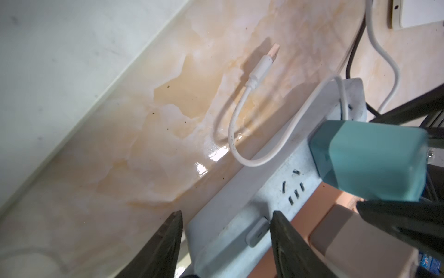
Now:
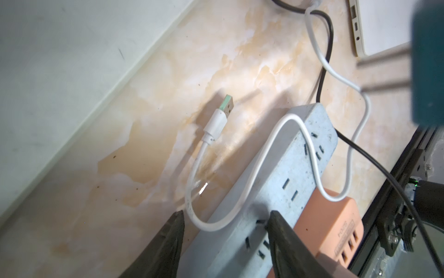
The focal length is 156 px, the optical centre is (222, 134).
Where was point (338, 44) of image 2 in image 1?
[375, 11]
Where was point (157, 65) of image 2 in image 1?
out of view
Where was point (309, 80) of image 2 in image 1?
[344, 45]
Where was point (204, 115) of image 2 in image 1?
[249, 62]
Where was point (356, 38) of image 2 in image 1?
[395, 7]
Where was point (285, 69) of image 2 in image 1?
[323, 28]
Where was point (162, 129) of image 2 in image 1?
[210, 68]
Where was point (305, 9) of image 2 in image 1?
out of view
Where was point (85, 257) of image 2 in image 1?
[141, 175]
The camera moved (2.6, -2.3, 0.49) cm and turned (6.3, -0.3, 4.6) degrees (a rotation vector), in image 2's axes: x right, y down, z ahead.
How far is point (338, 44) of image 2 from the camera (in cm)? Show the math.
Match in image 1: (375, 11)
Lens distortion: small, but non-square pixels can throw off triangulation
Depth ≈ 17.3 cm
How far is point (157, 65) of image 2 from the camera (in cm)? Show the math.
Match in image 1: out of view, so can't triangulate
Depth ≈ 8.8 cm
